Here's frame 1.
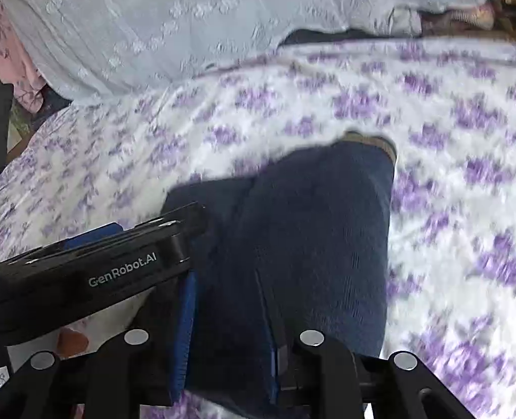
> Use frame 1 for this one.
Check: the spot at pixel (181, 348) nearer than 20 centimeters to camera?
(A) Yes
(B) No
A
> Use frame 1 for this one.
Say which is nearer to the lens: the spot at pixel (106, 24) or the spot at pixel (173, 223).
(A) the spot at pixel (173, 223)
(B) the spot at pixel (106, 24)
A
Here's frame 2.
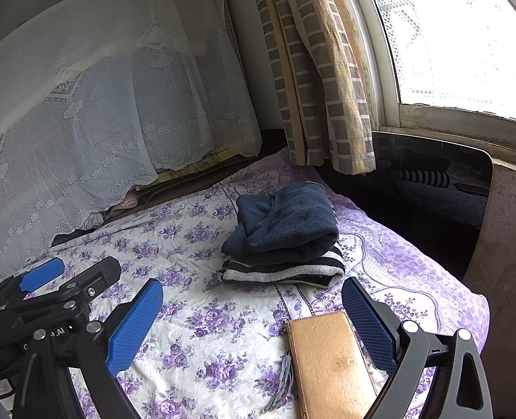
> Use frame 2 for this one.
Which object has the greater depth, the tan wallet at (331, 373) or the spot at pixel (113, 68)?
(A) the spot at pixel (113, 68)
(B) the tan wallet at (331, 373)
A
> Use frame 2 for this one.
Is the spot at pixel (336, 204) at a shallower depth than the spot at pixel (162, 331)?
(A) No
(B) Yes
A
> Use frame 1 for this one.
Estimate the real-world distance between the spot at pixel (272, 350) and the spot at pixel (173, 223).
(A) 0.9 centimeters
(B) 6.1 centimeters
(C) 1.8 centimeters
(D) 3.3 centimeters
B
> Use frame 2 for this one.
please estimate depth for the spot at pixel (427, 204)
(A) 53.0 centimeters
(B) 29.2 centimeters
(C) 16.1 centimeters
A
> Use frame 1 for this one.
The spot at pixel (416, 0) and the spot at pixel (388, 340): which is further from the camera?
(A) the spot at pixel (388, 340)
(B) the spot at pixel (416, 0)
B
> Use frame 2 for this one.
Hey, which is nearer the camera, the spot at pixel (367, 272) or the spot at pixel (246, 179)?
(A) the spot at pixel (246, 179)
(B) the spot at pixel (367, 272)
B
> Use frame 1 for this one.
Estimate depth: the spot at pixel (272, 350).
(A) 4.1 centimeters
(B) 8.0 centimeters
B
